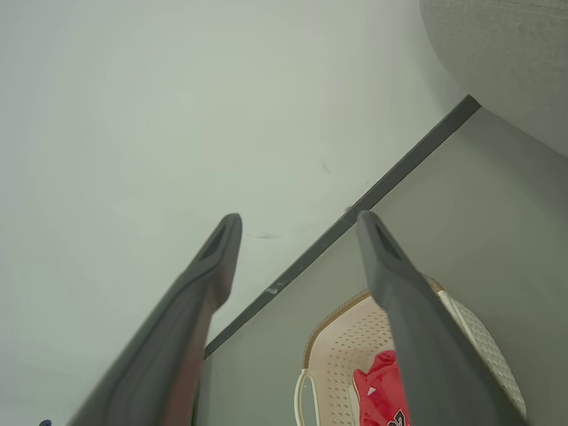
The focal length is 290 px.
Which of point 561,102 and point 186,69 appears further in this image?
point 186,69

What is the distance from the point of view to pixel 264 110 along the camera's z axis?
1.795 feet

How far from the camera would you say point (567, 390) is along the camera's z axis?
13.02 inches

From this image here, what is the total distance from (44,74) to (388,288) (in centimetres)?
62.2

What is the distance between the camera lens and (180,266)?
82.2 centimetres

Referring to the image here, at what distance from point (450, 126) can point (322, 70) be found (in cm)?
30.8

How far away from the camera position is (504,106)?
1.160 ft

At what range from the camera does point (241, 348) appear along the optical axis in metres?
1.01

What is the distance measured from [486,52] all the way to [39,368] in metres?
1.72

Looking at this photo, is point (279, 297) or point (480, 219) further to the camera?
point (279, 297)

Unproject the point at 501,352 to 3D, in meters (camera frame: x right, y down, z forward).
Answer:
(0.310, 0.199, 0.403)

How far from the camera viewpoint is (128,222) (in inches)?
27.54

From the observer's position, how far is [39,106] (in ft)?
1.62

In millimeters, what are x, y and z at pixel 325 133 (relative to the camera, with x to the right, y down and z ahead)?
(86, -161, 591)

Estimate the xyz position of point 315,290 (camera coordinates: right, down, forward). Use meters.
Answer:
(0.088, 0.214, 0.796)

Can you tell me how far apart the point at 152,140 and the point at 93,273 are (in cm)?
48.1

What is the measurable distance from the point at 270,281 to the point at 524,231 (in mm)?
656

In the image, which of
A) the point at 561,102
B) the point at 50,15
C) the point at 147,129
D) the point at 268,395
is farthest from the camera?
the point at 268,395

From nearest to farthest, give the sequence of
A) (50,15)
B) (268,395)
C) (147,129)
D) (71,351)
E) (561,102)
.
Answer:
(561,102) → (50,15) → (147,129) → (268,395) → (71,351)

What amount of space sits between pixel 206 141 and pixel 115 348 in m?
0.96

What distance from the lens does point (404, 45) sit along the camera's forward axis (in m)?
0.49

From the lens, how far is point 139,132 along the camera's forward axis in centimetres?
55.1

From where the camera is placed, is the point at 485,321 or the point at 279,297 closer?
the point at 485,321
